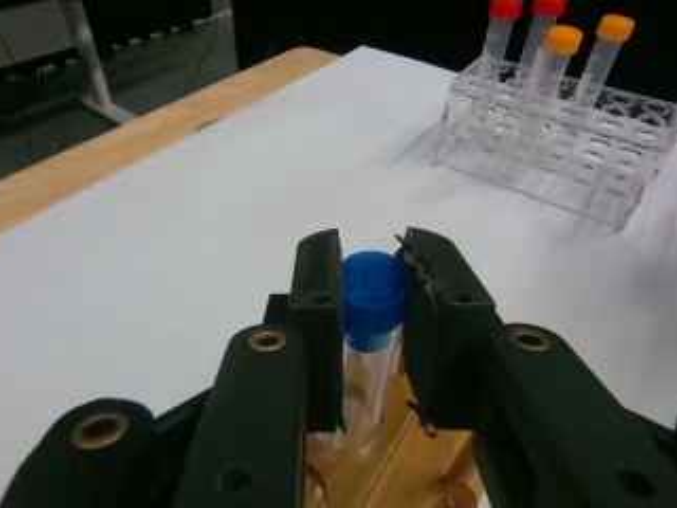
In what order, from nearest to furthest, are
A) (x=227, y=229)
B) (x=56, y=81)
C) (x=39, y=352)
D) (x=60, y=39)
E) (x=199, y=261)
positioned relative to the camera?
(x=39, y=352)
(x=199, y=261)
(x=227, y=229)
(x=60, y=39)
(x=56, y=81)

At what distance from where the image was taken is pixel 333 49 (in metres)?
1.35

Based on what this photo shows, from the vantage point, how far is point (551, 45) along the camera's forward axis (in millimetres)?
304

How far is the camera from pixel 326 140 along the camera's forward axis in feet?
1.38

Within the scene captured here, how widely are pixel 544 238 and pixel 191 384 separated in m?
0.26

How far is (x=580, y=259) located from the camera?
1.050ft

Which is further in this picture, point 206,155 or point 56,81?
point 56,81

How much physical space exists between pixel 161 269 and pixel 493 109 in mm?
266

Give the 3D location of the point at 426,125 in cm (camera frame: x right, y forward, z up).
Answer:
(8.6, 45.1, 12.5)

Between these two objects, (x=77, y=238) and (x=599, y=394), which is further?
(x=77, y=238)

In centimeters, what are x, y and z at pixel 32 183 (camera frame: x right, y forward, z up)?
(-26.1, 38.4, 6.1)

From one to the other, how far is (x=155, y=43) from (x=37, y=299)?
234.2cm

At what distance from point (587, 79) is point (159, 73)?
2.00m

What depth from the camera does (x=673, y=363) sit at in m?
0.26

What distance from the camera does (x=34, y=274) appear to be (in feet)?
0.93

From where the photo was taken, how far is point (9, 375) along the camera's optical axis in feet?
0.76

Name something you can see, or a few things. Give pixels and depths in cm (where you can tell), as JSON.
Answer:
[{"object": "blue-capped tube", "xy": [373, 291], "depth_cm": 9.0}, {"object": "clear rack", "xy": [568, 142]}]

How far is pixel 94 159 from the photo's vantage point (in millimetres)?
415
